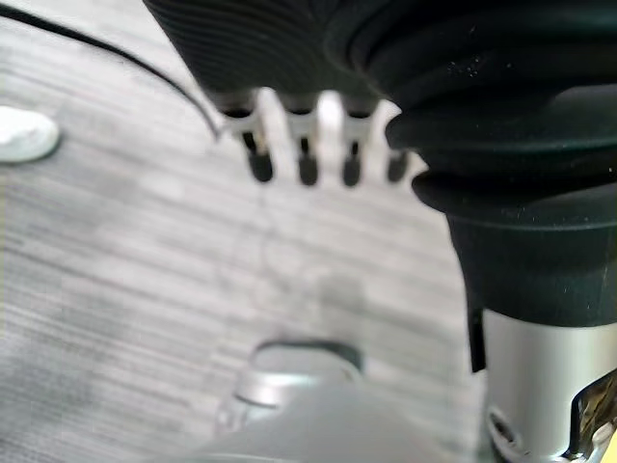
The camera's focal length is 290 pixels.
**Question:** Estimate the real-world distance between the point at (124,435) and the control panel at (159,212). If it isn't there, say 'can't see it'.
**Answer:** can't see it

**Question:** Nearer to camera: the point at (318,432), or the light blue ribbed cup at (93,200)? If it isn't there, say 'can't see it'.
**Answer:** can't see it

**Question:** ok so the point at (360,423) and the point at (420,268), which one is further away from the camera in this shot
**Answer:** The point at (420,268)

